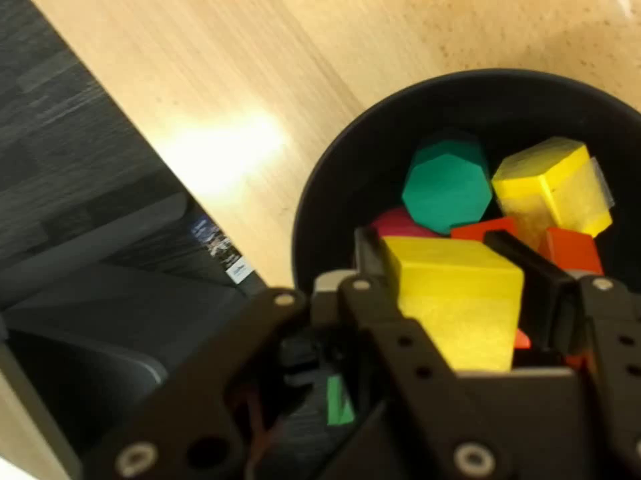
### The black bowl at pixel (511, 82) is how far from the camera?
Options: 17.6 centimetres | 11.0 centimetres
17.6 centimetres

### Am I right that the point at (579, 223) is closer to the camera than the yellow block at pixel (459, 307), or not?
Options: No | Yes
No

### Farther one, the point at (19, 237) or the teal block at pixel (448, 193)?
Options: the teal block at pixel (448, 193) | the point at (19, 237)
the point at (19, 237)

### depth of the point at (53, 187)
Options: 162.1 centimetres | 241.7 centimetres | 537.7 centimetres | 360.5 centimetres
162.1 centimetres

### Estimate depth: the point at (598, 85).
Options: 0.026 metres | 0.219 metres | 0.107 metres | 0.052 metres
0.219 metres

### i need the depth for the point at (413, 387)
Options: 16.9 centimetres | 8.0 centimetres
8.0 centimetres

